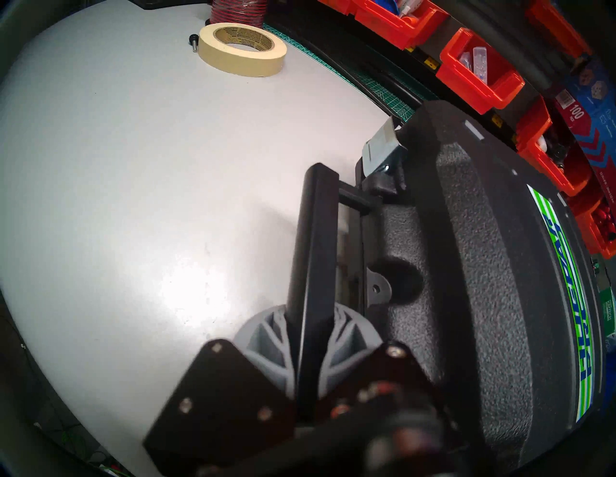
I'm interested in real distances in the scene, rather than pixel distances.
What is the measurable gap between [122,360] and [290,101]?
0.291 metres

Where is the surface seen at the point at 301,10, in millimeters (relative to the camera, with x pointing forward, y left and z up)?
(408, 13, 479)

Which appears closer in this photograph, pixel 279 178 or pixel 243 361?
pixel 243 361

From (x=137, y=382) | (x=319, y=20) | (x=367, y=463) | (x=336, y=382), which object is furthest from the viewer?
(x=319, y=20)

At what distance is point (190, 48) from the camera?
0.258m

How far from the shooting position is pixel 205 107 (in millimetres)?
217

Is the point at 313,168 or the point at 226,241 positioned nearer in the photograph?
the point at 313,168

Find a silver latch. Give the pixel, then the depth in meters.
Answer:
(380, 149), 0.163 meters

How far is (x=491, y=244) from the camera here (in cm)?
10.1

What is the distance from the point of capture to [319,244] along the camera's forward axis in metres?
0.116

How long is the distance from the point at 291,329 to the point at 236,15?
41.8 centimetres

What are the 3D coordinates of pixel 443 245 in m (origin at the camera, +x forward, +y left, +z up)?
(0.110, -0.067, -0.003)

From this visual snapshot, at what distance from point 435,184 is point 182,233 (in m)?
0.163

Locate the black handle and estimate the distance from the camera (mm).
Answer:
[313,266], 109 mm

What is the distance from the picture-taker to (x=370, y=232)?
0.136 meters

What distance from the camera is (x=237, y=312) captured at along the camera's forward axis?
0.478ft

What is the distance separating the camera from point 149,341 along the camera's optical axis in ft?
0.398

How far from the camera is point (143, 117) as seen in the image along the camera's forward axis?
18.7 centimetres

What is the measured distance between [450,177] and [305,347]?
116mm
